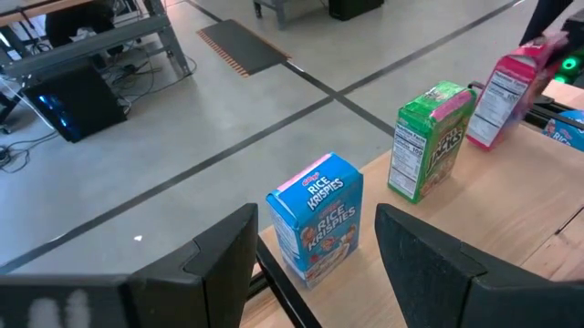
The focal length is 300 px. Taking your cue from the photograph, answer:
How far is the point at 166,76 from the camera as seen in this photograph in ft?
9.449

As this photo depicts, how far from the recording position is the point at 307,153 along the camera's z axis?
1894 mm

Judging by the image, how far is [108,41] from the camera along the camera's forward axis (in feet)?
7.936

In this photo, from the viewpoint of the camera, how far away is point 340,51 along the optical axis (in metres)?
2.774

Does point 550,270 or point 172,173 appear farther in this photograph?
point 172,173

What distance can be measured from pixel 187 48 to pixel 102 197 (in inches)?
80.99

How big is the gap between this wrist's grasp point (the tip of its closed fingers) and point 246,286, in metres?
0.036

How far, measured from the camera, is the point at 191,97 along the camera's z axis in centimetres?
257.3

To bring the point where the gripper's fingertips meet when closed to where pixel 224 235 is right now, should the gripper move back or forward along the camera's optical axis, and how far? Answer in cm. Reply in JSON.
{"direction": "back", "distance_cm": 3.2}

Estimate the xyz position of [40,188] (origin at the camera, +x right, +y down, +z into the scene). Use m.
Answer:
(-1.739, 0.148, 2.006)

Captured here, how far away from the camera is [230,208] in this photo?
1673 millimetres

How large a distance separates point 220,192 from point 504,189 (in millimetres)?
1581

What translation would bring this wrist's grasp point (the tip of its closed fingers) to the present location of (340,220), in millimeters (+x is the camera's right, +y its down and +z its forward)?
(31, 28, 149)

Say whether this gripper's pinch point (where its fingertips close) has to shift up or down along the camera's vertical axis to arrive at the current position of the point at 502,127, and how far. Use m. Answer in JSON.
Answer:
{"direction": "up", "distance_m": 0.067}

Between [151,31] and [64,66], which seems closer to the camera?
[64,66]

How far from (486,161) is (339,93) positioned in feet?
6.591

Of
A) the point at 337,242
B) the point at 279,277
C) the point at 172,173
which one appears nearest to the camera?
the point at 337,242

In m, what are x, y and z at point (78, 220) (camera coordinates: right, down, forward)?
(-1.291, 0.322, 1.757)

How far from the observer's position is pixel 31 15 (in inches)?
77.92

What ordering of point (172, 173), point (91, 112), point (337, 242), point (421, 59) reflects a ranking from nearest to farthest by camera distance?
point (337, 242) → point (172, 173) → point (91, 112) → point (421, 59)

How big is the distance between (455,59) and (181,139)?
2.282m

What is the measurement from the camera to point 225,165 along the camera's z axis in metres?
1.925

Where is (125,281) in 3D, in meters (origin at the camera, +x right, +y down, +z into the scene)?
(-0.020, 0.014, 0.036)

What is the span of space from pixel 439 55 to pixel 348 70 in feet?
2.593

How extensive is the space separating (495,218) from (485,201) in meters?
0.023

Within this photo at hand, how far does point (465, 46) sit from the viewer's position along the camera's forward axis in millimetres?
2550
